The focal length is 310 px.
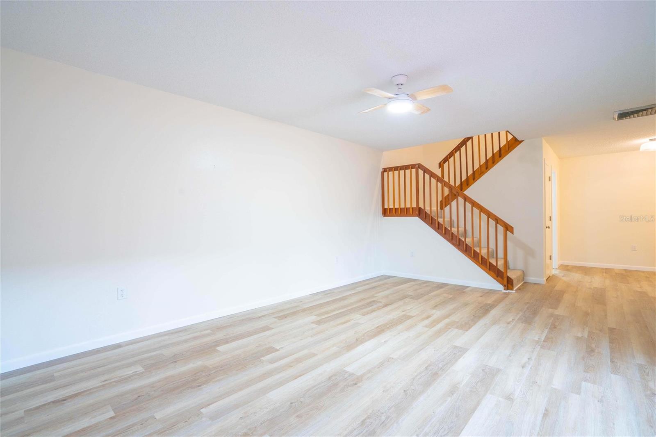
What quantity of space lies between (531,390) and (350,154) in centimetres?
429

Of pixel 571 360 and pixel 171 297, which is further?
pixel 171 297

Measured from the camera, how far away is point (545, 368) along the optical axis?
2328 mm

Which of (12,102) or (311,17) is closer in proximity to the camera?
(311,17)

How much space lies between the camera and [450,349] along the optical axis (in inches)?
105

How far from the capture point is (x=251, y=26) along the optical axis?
209cm

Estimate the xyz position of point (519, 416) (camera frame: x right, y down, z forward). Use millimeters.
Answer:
(1113, 1151, 1774)

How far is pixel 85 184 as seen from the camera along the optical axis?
274 cm

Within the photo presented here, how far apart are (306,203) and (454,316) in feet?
8.38

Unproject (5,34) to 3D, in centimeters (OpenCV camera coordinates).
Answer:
(-230, -131, 218)

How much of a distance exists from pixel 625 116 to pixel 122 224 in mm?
5914

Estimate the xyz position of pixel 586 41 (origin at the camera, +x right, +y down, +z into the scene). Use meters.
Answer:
(1.90, -1.30, 2.25)

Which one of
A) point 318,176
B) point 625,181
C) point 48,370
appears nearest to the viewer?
point 48,370

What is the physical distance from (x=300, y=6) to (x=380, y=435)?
2.52 metres

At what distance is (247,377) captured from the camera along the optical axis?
227cm

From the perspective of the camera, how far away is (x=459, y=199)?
6.23 m

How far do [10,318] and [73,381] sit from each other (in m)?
0.77

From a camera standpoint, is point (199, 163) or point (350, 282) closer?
point (199, 163)

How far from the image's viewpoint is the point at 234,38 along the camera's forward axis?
2232 millimetres

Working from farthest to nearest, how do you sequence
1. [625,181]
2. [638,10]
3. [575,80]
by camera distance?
[625,181], [575,80], [638,10]

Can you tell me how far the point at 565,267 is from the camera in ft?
22.5

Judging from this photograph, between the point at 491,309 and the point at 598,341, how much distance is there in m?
1.09

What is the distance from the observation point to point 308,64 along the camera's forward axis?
261 cm
